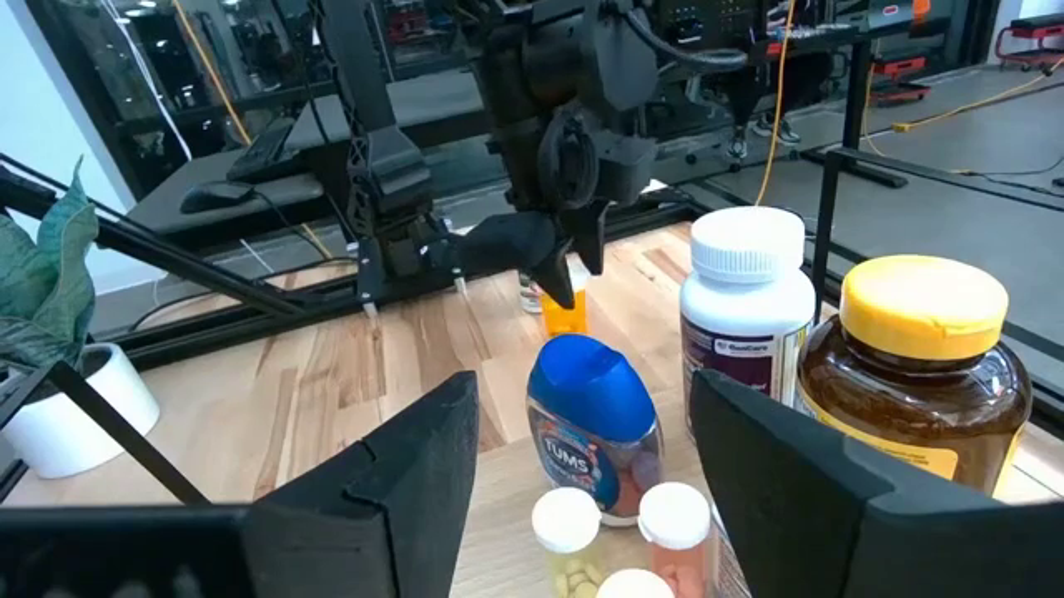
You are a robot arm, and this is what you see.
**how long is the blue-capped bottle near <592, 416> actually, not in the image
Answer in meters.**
Around 0.094 meters long.

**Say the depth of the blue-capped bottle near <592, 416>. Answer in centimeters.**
Somewhere near 23.1 centimeters.

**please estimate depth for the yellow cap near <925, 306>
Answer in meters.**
The depth is 0.167 meters.

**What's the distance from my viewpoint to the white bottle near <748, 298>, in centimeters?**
Roughly 24.2 centimeters from the viewpoint.

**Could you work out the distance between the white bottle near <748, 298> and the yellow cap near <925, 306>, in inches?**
That's roughly 3.1 inches.

